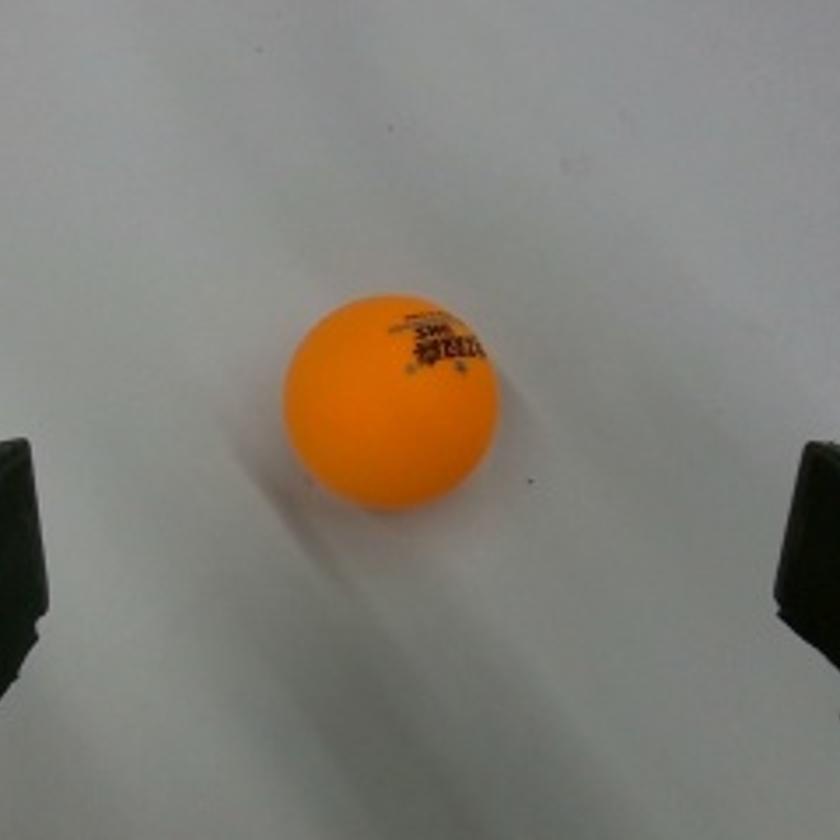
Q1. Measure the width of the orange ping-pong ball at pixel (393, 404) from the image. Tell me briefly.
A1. Maybe 3.8 centimeters.

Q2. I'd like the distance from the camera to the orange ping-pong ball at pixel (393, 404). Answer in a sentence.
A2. It's roughly 12.5 centimeters from the lens.

